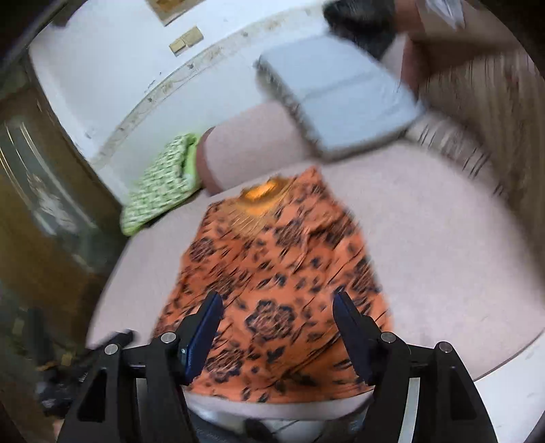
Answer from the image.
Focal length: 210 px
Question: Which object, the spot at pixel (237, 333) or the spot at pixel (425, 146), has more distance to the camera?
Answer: The spot at pixel (425, 146)

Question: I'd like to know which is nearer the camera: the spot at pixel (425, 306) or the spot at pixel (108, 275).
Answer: The spot at pixel (425, 306)

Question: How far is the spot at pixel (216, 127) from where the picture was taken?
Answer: 800 mm

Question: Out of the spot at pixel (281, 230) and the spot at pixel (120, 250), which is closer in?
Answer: The spot at pixel (281, 230)

